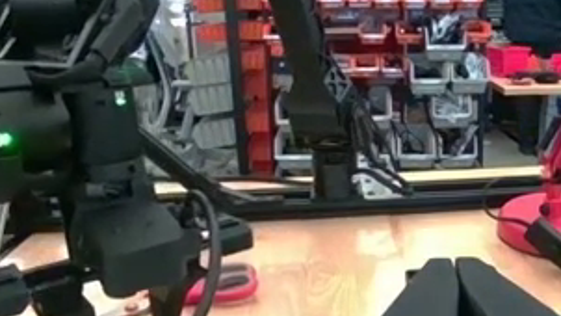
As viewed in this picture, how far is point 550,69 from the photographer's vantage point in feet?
8.09

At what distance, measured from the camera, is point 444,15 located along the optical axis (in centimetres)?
230.7

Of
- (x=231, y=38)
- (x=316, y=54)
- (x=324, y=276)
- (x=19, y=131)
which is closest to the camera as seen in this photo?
(x=19, y=131)

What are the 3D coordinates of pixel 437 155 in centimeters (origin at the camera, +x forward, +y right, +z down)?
(239.4, 64.6, -1.2)

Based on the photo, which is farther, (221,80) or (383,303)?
(221,80)

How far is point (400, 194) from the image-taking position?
763 mm

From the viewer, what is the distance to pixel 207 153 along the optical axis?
2.98m

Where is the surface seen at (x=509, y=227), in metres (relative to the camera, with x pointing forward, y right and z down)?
(0.613, 0.247, 0.075)

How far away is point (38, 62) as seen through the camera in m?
0.39

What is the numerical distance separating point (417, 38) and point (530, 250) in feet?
6.11

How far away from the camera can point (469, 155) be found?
7.951 feet

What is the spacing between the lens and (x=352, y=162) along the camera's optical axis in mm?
746

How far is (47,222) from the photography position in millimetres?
776

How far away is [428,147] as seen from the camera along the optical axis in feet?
7.94

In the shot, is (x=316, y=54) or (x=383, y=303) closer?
(x=383, y=303)

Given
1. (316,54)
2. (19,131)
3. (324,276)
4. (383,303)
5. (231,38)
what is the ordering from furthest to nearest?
(231,38), (316,54), (324,276), (383,303), (19,131)

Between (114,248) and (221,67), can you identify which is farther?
(221,67)

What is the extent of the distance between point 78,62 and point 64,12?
35mm

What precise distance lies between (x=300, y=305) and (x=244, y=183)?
0.35 metres

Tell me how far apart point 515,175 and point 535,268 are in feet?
0.81

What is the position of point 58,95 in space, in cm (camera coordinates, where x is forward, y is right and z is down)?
(38.5, -12.7, -3.6)

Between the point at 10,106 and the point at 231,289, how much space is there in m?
0.27

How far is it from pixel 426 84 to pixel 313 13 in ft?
5.78
